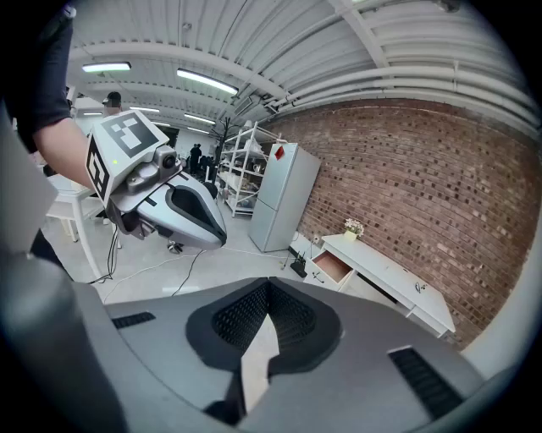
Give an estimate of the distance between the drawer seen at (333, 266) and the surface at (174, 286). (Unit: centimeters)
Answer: Around 144.2 centimeters, point to point.
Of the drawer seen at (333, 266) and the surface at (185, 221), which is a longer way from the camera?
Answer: That's the drawer seen at (333, 266).
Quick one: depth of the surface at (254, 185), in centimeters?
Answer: 287.4 centimeters.
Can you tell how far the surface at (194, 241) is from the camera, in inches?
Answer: Approximately 5.1 inches.
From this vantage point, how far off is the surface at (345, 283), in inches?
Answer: 34.9 inches or so.
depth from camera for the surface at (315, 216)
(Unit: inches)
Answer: Its depth is about 72.5 inches.
